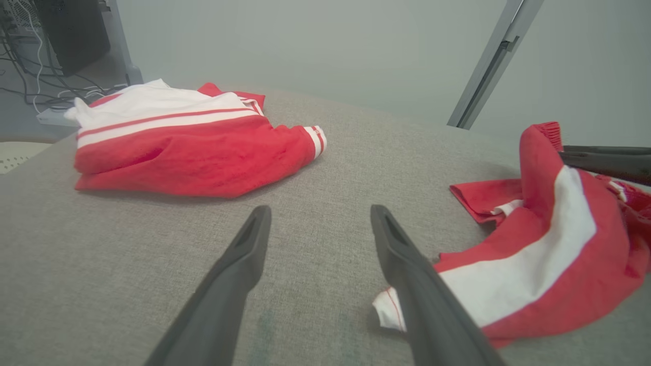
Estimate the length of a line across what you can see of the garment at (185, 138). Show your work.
Real size ≈ 19.3 cm
Edge pixels: (78, 132), (326, 146)
Apparent size = sqrt((326 - 78)^2 + (146 - 132)^2) = 248 px
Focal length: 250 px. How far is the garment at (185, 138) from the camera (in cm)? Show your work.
Distance = focal length * real size / apparent size = 250 * 19.3 / 248 = 19.5 cm
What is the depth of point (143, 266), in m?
0.16
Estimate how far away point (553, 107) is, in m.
0.63
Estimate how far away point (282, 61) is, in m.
0.65
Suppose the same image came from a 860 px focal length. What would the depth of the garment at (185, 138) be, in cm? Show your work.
Distance = focal length * real size / apparent size = 860 * 19.3 / 248 = 66.9 cm
